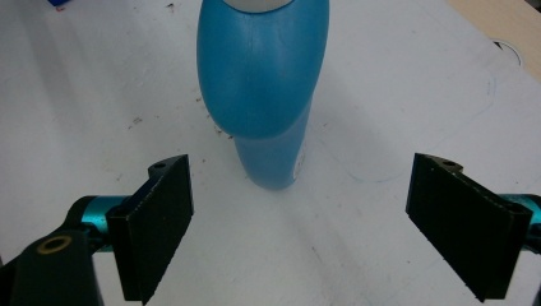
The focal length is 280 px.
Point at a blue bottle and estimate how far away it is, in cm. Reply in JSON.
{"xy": [262, 36], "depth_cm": 9.5}
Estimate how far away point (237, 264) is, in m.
0.233
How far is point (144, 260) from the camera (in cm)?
6.8
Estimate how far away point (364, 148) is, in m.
0.254
